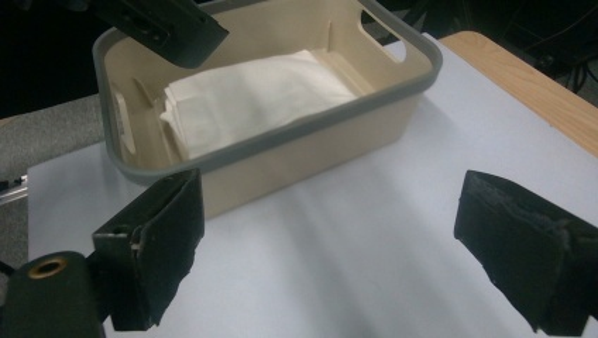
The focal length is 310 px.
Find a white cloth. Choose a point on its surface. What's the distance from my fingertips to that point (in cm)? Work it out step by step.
Where the fingertips would meet: at (322, 186), depth ≈ 11.2 cm
White cloth: at (237, 100), depth ≈ 30.8 cm
Ahead = object depth - fingertip depth = 30.8 - 11.2 = 19.6 cm
Right of the fingertips ≈ -7.0 cm
Down from the fingertips ≈ -7.5 cm
Straight-line distance = √(ahead² + right² + down²) = √(19.6² + (-7.0)² + (-7.5)²) = 22.1 cm
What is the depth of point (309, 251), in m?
0.249
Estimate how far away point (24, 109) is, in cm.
104.4
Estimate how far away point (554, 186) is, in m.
0.280
